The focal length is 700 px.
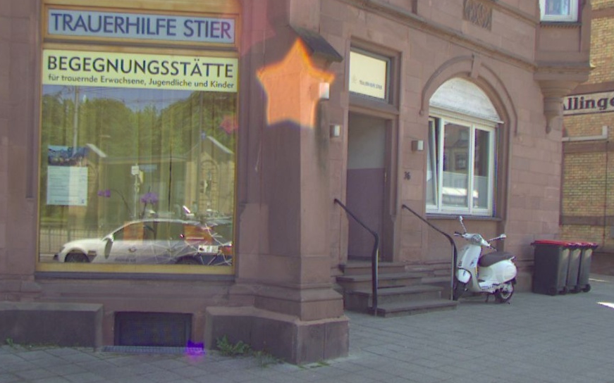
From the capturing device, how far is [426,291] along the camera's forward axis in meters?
11.1

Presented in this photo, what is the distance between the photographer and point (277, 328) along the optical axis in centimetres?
682

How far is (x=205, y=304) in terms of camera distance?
23.0ft

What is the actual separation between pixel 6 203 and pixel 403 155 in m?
6.89

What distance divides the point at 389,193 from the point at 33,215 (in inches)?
253

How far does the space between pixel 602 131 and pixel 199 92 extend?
17089 millimetres

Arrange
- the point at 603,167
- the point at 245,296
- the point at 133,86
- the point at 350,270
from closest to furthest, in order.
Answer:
the point at 245,296, the point at 133,86, the point at 350,270, the point at 603,167

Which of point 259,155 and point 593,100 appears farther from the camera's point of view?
point 593,100

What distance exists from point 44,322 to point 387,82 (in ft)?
23.3

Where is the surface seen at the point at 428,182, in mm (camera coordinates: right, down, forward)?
(2002, -130, 12343)

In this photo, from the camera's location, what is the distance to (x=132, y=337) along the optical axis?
6.98 m

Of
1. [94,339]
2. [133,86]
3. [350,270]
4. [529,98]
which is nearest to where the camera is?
[94,339]

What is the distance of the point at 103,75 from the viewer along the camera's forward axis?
23.6ft

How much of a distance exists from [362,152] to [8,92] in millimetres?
6765

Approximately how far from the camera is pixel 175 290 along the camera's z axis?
7.04m

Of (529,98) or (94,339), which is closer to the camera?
(94,339)

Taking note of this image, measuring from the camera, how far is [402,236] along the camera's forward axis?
38.7 feet

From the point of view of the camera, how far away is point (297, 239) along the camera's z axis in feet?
22.8

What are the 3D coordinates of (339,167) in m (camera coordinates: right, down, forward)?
(0.44, -0.34, 10.55)

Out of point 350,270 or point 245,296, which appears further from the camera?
point 350,270

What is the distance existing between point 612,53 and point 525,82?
27.2 ft

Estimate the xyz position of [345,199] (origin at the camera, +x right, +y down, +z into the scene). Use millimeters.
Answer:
(617, 148, 12377)

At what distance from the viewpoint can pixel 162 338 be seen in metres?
7.03
